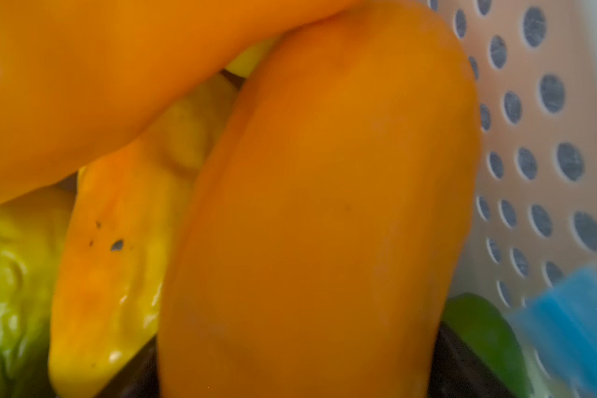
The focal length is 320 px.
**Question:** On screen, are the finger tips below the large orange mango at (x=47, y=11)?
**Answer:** yes

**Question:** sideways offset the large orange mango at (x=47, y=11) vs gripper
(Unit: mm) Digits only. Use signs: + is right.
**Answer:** -41

